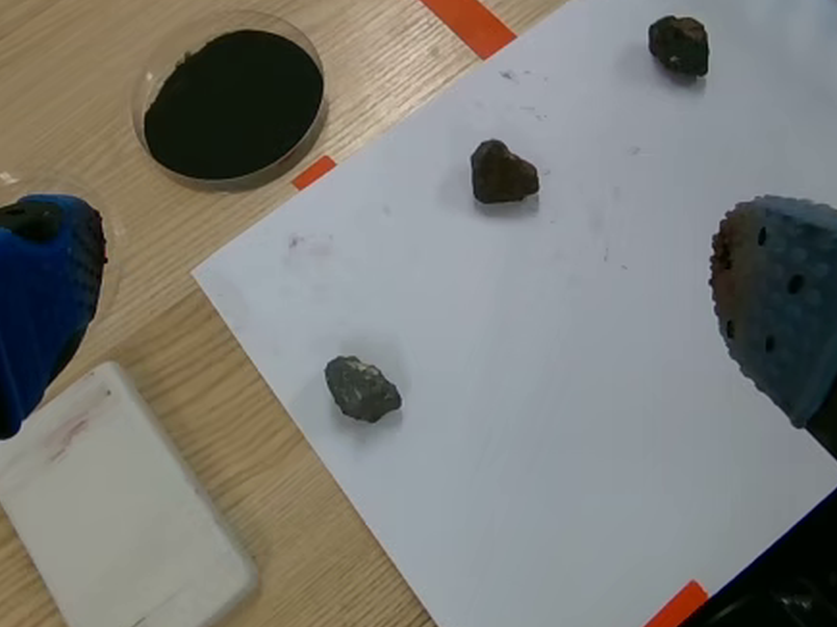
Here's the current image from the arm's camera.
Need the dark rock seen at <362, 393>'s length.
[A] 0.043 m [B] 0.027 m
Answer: B
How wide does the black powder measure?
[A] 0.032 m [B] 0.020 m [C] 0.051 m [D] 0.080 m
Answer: D
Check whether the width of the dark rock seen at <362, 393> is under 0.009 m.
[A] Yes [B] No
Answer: B
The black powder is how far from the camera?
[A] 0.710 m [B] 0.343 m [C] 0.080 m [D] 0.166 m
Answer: B
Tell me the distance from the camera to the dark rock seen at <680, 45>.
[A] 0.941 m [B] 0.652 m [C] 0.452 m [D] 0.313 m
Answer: D
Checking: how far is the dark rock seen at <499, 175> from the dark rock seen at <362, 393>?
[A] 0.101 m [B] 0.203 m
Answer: A
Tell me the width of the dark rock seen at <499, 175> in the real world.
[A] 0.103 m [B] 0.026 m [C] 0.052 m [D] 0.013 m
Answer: B
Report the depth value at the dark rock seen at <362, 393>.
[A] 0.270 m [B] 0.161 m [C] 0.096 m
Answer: A
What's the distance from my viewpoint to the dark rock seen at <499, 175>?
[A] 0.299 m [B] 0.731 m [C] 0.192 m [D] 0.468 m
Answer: A
